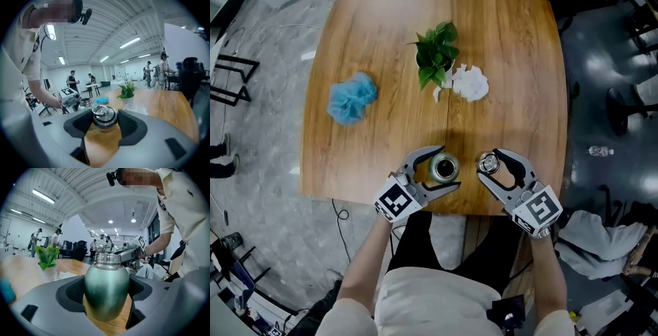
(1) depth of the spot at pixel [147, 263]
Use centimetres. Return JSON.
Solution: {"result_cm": 93.3}
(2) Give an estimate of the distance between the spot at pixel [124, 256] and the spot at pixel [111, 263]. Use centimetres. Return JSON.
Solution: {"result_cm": 9.7}
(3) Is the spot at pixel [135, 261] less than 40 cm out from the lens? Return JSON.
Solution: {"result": true}
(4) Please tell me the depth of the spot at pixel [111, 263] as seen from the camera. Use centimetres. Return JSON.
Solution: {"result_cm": 7.3}
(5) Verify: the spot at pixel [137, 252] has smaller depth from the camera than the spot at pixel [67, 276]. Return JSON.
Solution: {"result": true}
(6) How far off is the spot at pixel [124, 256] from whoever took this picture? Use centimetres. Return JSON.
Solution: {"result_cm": 15.4}
